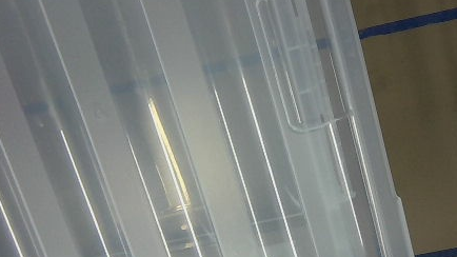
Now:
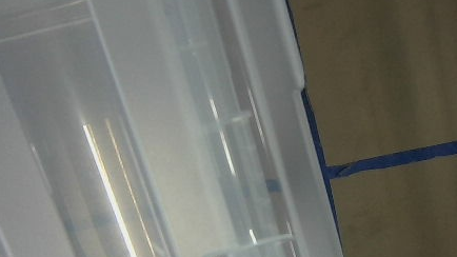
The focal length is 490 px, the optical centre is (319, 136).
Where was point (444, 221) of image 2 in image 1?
[437, 78]
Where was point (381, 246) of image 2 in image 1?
[387, 100]
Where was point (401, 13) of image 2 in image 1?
out of view
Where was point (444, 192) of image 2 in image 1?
[436, 53]
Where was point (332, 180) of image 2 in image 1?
hidden
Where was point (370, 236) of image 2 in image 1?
[377, 91]
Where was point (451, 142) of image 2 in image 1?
[440, 11]
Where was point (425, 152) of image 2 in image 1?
[420, 20]
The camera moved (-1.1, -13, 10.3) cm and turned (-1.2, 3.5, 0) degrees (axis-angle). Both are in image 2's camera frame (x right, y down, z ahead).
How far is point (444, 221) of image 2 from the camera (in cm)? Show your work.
Same point in image 1: (437, 78)
Lens distortion: small
Without the rotation = (437, 78) rotated by (1.2, -3.5, 0) degrees = (406, 68)
Disparity in y = 68 − 221 = -153 px
Pixels from centre = 68 − 136 = -68 px
Depth = (focal length × move down − pixels from centre × move ahead) ÷ disparity = (490 × (-13) − (-68) × 10.3) ÷ (-153) = (-6370 − (-700.4)) ÷ (-153) = -5669.6 ÷ (-153) = 37.1 cm
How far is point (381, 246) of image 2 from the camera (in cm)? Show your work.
Same point in image 1: (387, 100)
Lens distortion: small
Without the rotation = (387, 100) rotated by (1.2, -3.5, 0) degrees = (357, 90)
Disparity in y = 90 − 246 = -156 px
Pixels from centre = 90 − 136 = -46 px
Depth = (focal length × move down − pixels from centre × move ahead) ÷ disparity = (490 × (-13) − (-46) × 10.3) ÷ (-156) = (-6370 − (-473.8)) ÷ (-156) = -5896.2 ÷ (-156) = 37.8 cm
